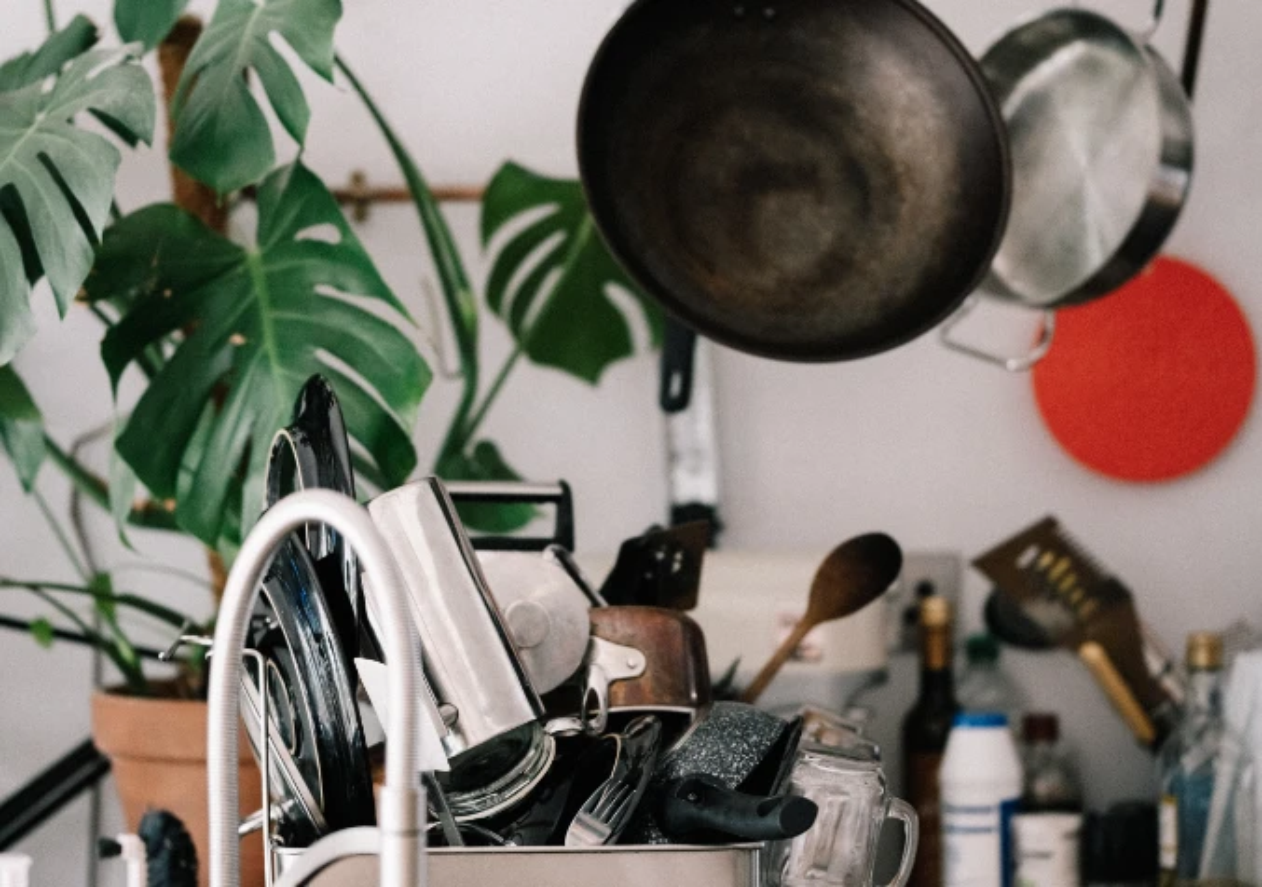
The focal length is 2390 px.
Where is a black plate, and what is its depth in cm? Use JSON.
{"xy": [314, 688], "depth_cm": 163.9}
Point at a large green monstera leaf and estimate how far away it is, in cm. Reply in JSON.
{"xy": [250, 347], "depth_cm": 209.5}
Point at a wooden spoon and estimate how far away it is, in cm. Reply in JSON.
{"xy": [837, 595], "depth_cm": 199.4}
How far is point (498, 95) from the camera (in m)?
2.587
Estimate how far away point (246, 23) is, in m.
2.048
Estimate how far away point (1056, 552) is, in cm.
256.0
